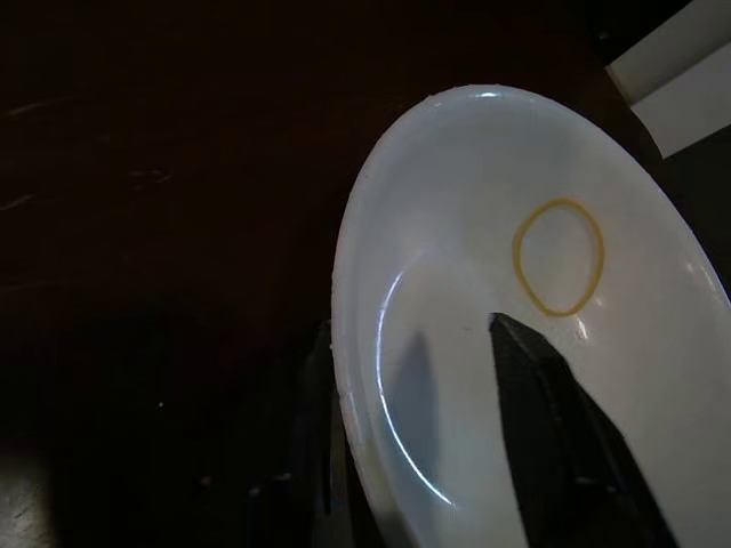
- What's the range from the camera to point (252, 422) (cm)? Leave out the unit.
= 7
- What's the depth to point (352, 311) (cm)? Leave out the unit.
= 9
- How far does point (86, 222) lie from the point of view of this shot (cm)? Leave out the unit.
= 11
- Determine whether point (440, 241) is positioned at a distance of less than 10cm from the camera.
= nope
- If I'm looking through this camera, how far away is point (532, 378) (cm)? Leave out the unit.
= 8
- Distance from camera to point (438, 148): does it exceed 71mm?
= yep
